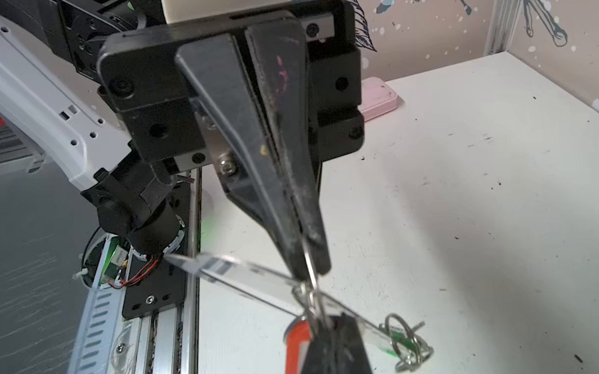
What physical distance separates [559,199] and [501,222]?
99 millimetres

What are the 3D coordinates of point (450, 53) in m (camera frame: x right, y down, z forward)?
(0.379, -0.311, 0.760)

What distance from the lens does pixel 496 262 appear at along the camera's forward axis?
15.88 inches

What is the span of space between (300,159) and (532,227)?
457mm

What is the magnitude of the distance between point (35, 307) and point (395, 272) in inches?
18.04

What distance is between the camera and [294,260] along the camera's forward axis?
84 mm

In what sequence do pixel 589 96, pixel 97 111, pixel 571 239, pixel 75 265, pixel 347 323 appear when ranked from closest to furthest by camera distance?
pixel 347 323, pixel 97 111, pixel 571 239, pixel 75 265, pixel 589 96

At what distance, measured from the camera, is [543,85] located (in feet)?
1.974

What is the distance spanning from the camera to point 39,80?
1.137 ft

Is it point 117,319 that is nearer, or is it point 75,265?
point 117,319

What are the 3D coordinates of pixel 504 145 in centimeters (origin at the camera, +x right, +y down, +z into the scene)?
(34.7, -6.5, 52.2)

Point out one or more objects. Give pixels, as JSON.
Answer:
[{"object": "red-orange tag", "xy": [296, 356]}, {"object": "green tag", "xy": [389, 345]}]

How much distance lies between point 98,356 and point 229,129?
0.427m

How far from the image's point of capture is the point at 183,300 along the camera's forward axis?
44.9cm

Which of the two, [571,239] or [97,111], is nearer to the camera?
[97,111]

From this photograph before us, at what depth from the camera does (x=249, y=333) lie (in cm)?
41.1

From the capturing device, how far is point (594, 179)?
0.449 m

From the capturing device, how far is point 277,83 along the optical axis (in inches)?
4.26
